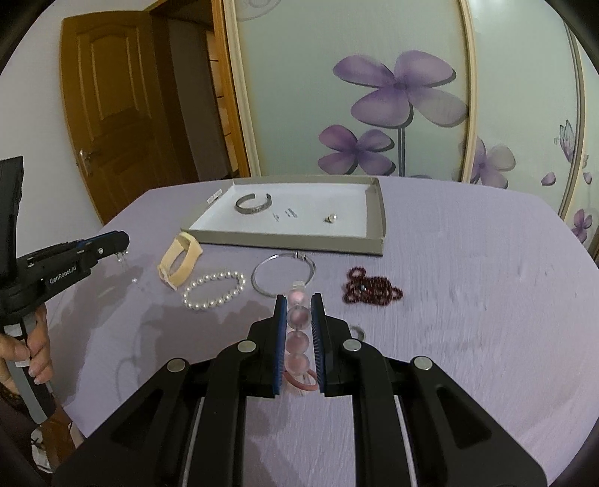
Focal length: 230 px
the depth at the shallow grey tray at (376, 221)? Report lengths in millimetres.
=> About 312 millimeters from the camera.
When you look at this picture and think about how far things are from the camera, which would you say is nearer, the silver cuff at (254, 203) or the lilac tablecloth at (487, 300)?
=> The lilac tablecloth is the nearer one.
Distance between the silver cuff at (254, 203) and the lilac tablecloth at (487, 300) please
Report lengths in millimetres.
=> They're about 396 millimeters apart.
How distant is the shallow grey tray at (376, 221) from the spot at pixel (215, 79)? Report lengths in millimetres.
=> About 2814 millimeters, straight-line.
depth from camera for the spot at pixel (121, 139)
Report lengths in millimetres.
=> Its depth is about 1027 millimeters.
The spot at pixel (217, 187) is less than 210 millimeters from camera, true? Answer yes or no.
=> no
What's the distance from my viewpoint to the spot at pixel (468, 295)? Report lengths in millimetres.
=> It's 198 millimeters away.
